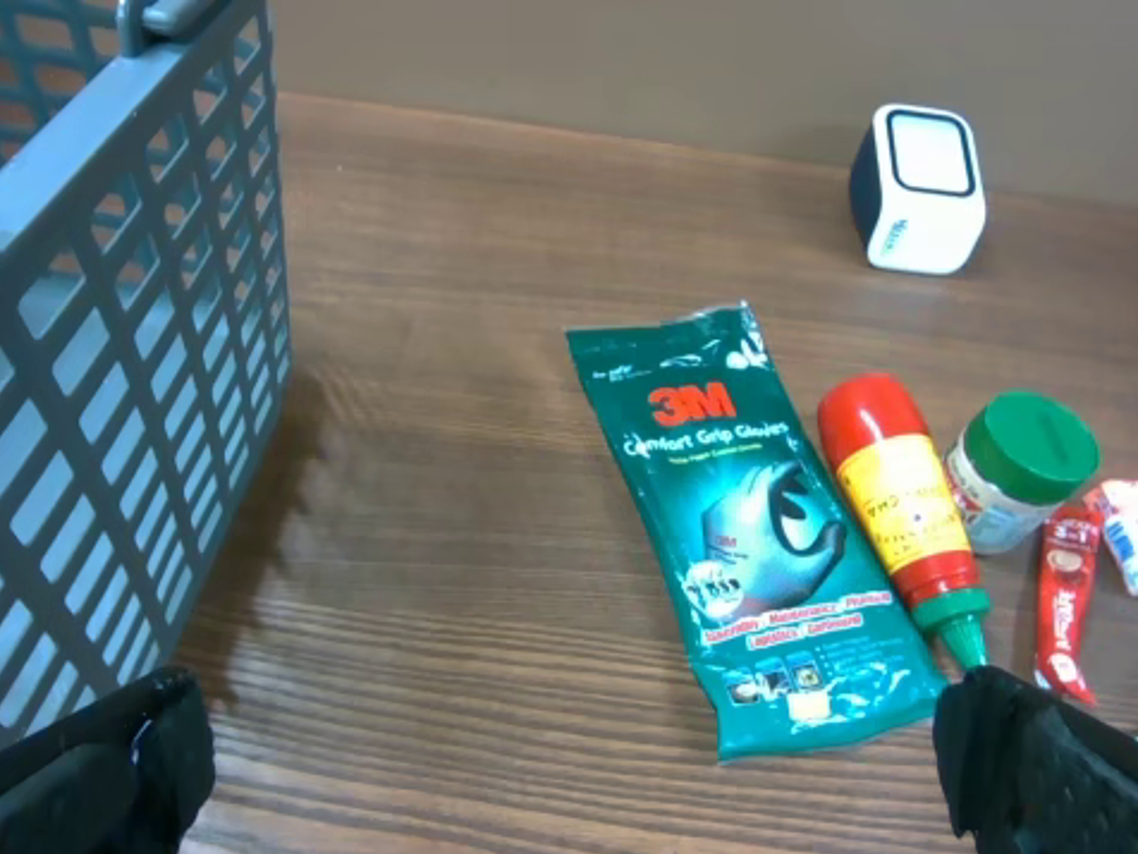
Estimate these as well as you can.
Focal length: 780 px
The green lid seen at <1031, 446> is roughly 6.3 cm across.
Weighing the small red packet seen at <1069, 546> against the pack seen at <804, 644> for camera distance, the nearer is the pack.
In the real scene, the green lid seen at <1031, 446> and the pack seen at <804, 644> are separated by 17.0 cm, point to point.
